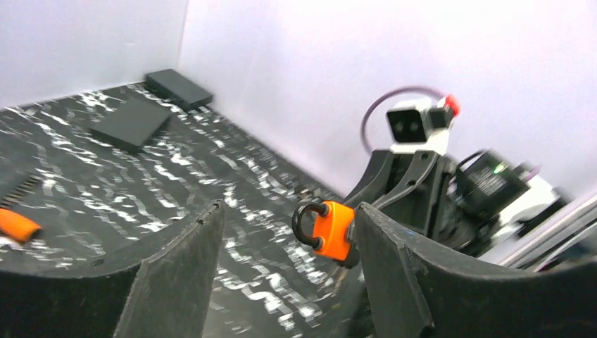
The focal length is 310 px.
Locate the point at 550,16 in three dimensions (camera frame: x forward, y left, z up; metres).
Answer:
(0.503, -0.431, 0.260)

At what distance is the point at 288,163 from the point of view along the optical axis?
811mm

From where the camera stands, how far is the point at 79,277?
5.6cm

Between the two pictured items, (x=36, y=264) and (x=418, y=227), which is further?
(x=36, y=264)

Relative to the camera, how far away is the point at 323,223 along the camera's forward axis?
0.238m

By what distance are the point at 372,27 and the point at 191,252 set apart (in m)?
0.648

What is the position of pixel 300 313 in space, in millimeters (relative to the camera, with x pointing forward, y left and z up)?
(501, -12, -233)

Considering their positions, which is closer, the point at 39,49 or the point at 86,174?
the point at 86,174

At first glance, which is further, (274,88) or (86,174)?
(274,88)

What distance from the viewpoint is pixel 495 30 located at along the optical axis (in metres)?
0.541

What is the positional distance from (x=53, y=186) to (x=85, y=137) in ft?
0.467

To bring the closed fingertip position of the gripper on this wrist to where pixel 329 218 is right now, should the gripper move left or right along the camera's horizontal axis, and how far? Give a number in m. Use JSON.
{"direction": "right", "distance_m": 0.030}

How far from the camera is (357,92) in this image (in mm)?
697

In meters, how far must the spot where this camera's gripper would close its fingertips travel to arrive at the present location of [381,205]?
0.128

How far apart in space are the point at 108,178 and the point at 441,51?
0.675m

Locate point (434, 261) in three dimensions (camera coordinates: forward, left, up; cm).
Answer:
(7.6, -3.6, -2.3)

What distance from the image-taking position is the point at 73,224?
18.12 inches

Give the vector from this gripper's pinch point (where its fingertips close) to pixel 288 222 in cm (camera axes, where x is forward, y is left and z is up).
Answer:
(49.6, 0.7, -8.8)

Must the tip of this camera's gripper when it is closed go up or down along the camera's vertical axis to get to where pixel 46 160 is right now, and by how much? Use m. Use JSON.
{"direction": "up", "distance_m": 0.037}

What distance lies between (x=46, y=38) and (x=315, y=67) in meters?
0.540

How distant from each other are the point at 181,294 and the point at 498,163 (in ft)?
0.942

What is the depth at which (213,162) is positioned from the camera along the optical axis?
27.34 inches

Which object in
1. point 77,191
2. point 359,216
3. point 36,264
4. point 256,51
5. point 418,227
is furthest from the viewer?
point 256,51

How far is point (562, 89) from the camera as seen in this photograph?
1.764ft

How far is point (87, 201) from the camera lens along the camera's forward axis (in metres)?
0.500

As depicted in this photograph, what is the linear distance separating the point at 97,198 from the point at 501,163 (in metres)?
0.573

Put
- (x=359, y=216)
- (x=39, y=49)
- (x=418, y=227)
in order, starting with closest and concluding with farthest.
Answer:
(x=359, y=216) < (x=418, y=227) < (x=39, y=49)
